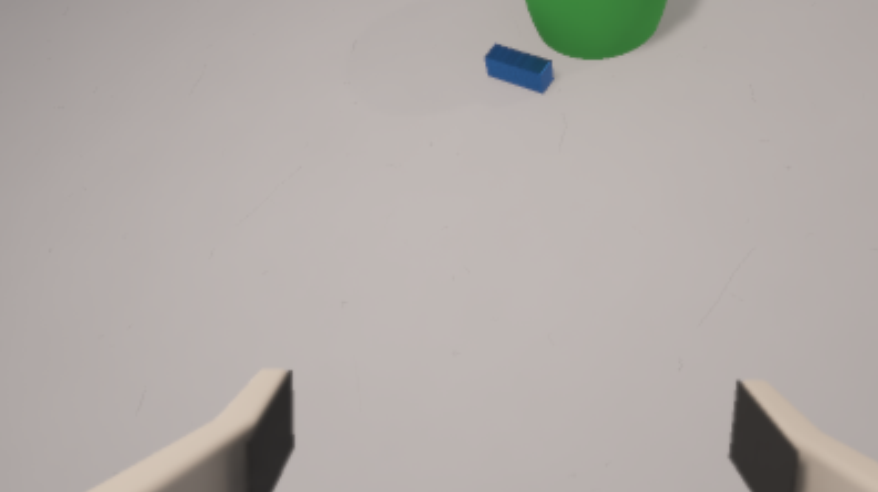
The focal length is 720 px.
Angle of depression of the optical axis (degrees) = 55
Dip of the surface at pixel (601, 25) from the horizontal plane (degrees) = 85
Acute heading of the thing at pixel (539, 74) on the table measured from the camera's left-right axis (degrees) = 34
